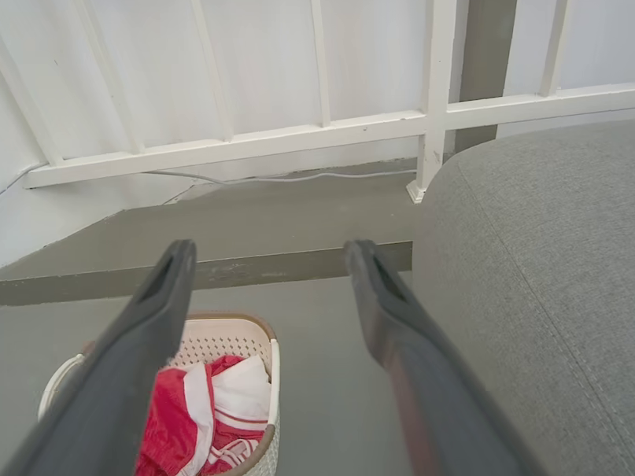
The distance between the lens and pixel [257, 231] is 84.2 cm.
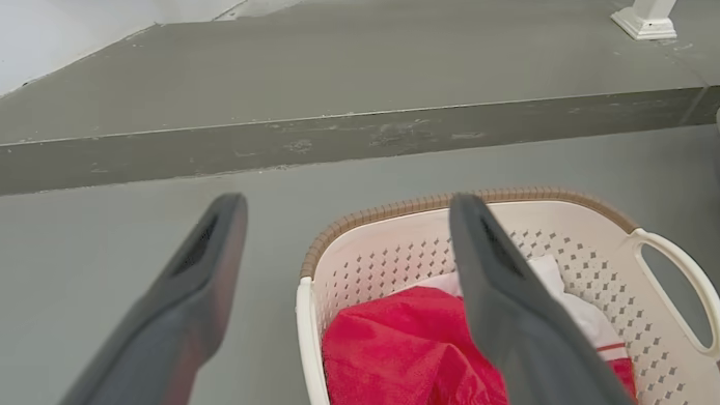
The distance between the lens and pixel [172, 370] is 7.1 cm.
